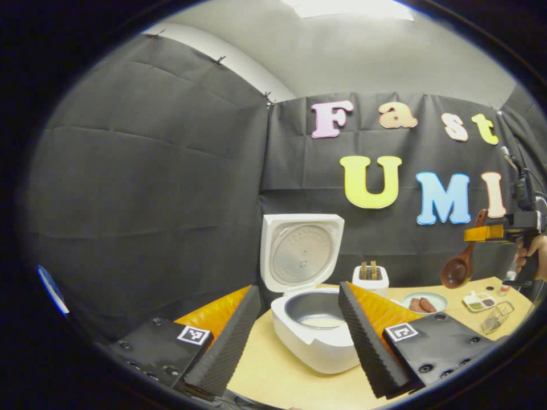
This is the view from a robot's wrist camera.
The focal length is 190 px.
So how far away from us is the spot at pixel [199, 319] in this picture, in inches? 3.4 in, roughly.
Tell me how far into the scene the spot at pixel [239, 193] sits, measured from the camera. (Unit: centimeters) It's about 106.3 cm away.
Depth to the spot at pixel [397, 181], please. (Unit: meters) It's 0.808 m away.
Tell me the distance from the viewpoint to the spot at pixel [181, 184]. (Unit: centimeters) The depth is 74.9 cm.
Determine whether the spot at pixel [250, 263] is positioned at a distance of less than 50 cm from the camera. no
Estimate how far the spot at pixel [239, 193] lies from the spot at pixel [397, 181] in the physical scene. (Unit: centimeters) Around 90.6 cm, point to point.
